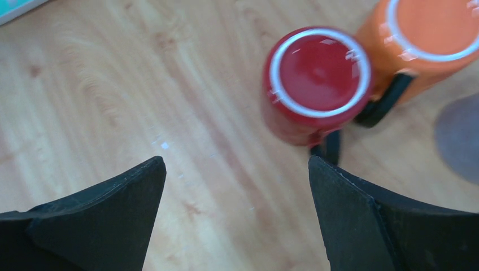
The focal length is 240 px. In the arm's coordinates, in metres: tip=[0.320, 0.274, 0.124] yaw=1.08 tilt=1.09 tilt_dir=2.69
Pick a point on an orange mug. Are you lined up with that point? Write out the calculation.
Orange mug: pixel (418, 35)
Spot straight below the gripper: (240, 172)
Offset right in the image ≈ 0.138 m
Offset up in the image ≈ 0.094 m
Image right, in the arm's axes = (cos(yaw), sin(yaw)) = (cos(1.08), sin(1.08)) = (0.471, 0.882)
Image up, in the arm's axes = (-sin(yaw), cos(yaw)) = (-0.882, 0.471)
Move = offset right · image right + offset up · image up = 0.138 · (0.471, 0.882) + 0.094 · (-0.882, 0.471) = (-0.018, 0.166) m
Goal = tip + move = (0.320, 0.274) + (-0.018, 0.166) = (0.302, 0.440) m
Distance to move = √((-0.018)² + 0.166²) = 0.167 m
Lined up (within 0.02 m)? 0.167 ≥ 0.02, so no
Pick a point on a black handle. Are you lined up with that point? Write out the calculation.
Black handle: pixel (378, 108)
Spot straight below the gripper: (240, 172)
Offset right in the image ≈ 0.120 m
Offset up in the image ≈ 0.049 m
Image right, in the arm's axes = (cos(yaw), sin(yaw)) = (cos(1.08), sin(1.08)) = (0.471, 0.882)
Image up, in the arm's axes = (-sin(yaw), cos(yaw)) = (-0.882, 0.471)
Move = offset right · image right + offset up · image up = 0.120 · (0.471, 0.882) + 0.049 · (-0.882, 0.471) = (0.013, 0.129) m
Goal = tip + move = (0.320, 0.274) + (0.013, 0.129) = (0.333, 0.403) m
Distance to move = √(0.013² + 0.129²) = 0.130 m
Lined up (within 0.02 m)? 0.130 ≥ 0.02, so no
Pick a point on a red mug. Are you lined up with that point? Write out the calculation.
Red mug: pixel (316, 76)
Spot straight below the gripper: (240, 172)
Offset right in the image ≈ 0.063 m
Offset up in the image ≈ 0.065 m
Image right, in the arm's axes = (cos(yaw), sin(yaw)) = (cos(1.08), sin(1.08)) = (0.471, 0.882)
Image up, in the arm's axes = (-sin(yaw), cos(yaw)) = (-0.882, 0.471)
Move = offset right · image right + offset up · image up = 0.063 · (0.471, 0.882) + 0.065 · (-0.882, 0.471) = (-0.028, 0.086) m
Goal = tip + move = (0.320, 0.274) + (-0.028, 0.086) = (0.292, 0.360) m
Distance to move = √((-0.028)² + 0.086²) = 0.090 m
Lined up (within 0.02 m)? 0.090 ≥ 0.02, so no
